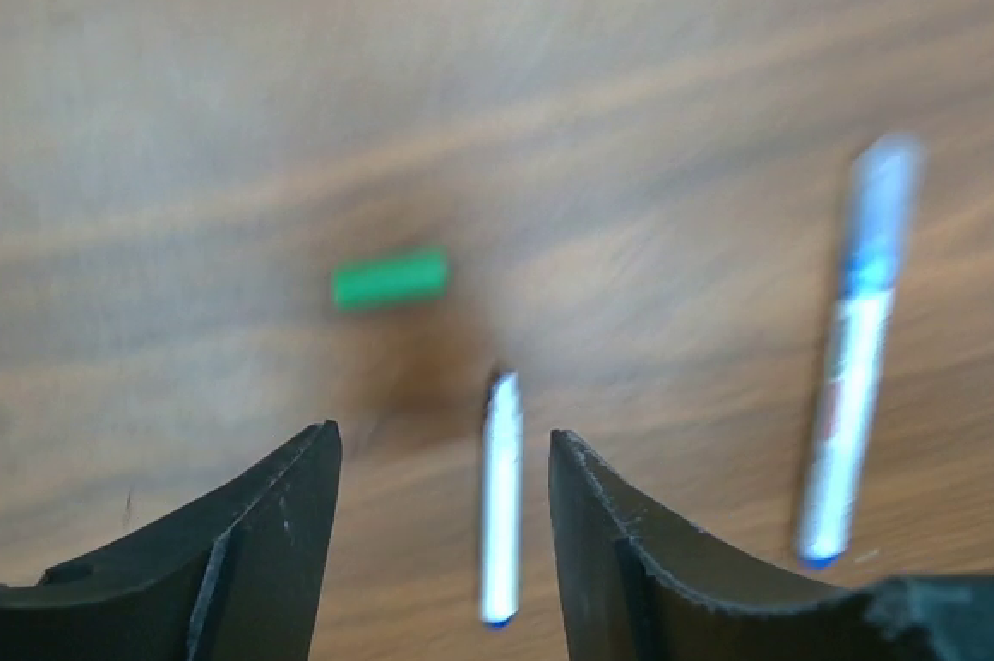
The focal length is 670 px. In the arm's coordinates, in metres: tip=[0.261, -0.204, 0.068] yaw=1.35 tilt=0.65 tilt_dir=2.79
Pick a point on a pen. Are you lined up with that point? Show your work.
Pen: pixel (499, 541)
Spot straight below the gripper: (431, 381)
Gap right in the image: about 0.020 m
Gap up in the image: about -0.052 m
Image right, in the arm's axes = (cos(yaw), sin(yaw)) = (cos(1.35), sin(1.35)) = (0.219, 0.976)
Image up, in the arm's axes = (-sin(yaw), cos(yaw)) = (-0.976, 0.219)
Move = gap right * image right + gap up * image up = 0.020 * (0.219, 0.976) + (-0.052) * (-0.976, 0.219) = (0.055, 0.008) m
New position = tip + move = (0.261, -0.204) + (0.055, 0.008) = (0.316, -0.196) m
Length of the move = sqrt(0.055^2 + 0.008^2) = 0.056 m
Lined up (within 0.02 m)? 0.056 >= 0.02, so no
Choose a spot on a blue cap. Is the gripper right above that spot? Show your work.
Blue cap: pixel (888, 172)
Spot straight below the gripper: (431, 381)
Gap right in the image: about 0.136 m
Gap up in the image: about 0.062 m
Image right, in the arm's axes = (cos(yaw), sin(yaw)) = (cos(1.35), sin(1.35)) = (0.219, 0.976)
Image up, in the arm's axes = (-sin(yaw), cos(yaw)) = (-0.976, 0.219)
Move = gap right * image right + gap up * image up = 0.136 * (0.219, 0.976) + 0.062 * (-0.976, 0.219) = (-0.031, 0.146) m
New position = tip + move = (0.261, -0.204) + (-0.031, 0.146) = (0.230, -0.058) m
Length of the move = sqrt((-0.031)^2 + 0.146^2) = 0.149 m
Lined up (within 0.02 m)? 0.149 >= 0.02, so no
